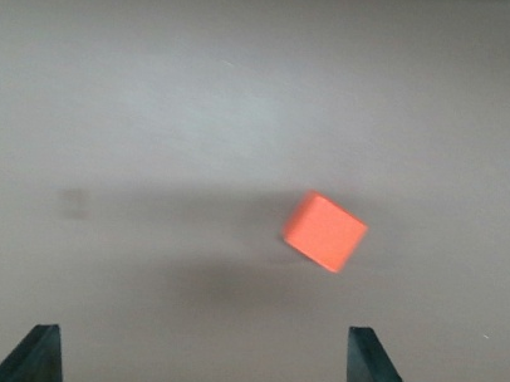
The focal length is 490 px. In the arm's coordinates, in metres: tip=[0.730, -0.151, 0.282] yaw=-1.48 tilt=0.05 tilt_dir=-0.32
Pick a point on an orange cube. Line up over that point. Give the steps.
Orange cube: at (325, 233)
Where the gripper would land: (220, 206)
Offset right in the picture: about 0.090 m
Offset up in the picture: about -0.018 m
Picture right, in the arm's axes = (cos(yaw), sin(yaw)) = (cos(-1.48), sin(-1.48)) = (0.091, -0.996)
Picture up, in the arm's axes = (-sin(yaw), cos(yaw)) = (0.996, 0.091)
Move = offset right * picture right + offset up * picture up = 0.090 * (0.091, -0.996) + (-0.018) * (0.996, 0.091) = (-0.010, -0.091) m
Target = tip + move = (0.730, -0.151) + (-0.010, -0.091) = (0.720, -0.242) m
Length of the move = sqrt((-0.010)^2 + (-0.091)^2) = 0.092 m
Lined up before the move (within 0.02 m)? 0.092 >= 0.02, so no
